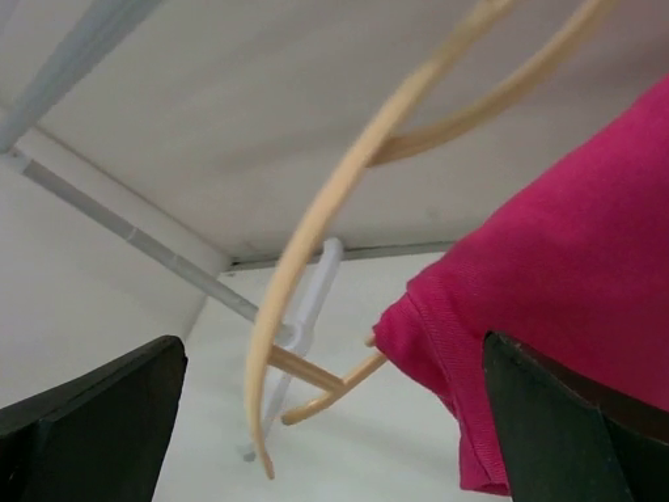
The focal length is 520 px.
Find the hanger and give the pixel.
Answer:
[324,206]

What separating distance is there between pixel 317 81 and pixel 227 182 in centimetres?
33.9

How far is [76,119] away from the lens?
878mm

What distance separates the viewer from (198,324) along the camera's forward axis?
110.2cm

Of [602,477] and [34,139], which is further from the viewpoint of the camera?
[34,139]

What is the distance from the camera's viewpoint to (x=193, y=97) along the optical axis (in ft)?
2.270

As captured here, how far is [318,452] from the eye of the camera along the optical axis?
2.203 feet

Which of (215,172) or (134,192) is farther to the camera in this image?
(134,192)

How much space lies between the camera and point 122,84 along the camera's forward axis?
0.730 metres

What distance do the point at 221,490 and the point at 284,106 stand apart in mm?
556

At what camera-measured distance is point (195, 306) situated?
1.124m

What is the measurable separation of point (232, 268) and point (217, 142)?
0.431 meters

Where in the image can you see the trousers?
(610, 273)

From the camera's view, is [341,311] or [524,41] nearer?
[524,41]

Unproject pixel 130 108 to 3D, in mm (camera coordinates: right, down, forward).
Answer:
(-298, -208, 774)

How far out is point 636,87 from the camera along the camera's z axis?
42.5 centimetres

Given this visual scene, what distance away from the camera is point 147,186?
1.005 m

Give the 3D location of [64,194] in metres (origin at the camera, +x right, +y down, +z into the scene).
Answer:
(-0.302, -0.063, 0.590)

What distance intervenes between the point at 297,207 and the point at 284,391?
0.956 feet
